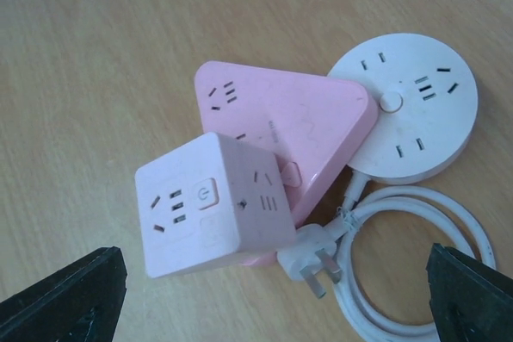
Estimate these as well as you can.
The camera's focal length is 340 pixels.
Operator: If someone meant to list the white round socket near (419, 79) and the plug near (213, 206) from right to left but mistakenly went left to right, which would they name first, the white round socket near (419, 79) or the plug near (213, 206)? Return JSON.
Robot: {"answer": "the plug"}
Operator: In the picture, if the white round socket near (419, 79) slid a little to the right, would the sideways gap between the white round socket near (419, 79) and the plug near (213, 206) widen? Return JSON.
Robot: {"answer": "yes"}
